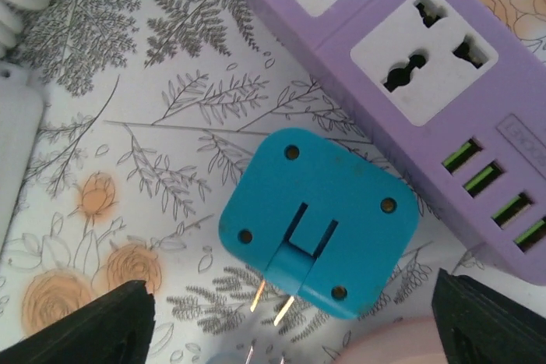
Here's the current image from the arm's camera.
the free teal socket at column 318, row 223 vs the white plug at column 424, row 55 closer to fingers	free teal socket
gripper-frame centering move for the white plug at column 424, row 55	right: 3.9 cm, up: 6.2 cm
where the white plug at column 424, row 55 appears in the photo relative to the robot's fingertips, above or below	above
